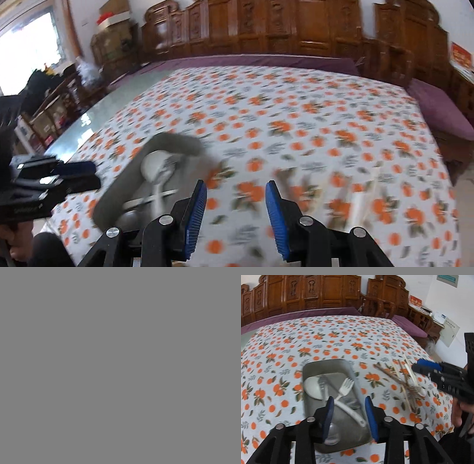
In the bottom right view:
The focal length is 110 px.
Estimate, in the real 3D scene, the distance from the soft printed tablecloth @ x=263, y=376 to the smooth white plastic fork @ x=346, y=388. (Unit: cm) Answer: It's about 27.1 cm.
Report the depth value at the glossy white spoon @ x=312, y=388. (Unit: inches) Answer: Close to 9.0 in.
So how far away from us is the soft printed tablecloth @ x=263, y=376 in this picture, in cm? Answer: Its depth is about 24.1 cm.
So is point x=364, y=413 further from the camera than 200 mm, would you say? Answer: Yes.
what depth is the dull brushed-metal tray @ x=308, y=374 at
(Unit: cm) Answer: 24.8 cm or so.
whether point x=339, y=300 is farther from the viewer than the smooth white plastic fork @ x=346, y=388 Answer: Yes.
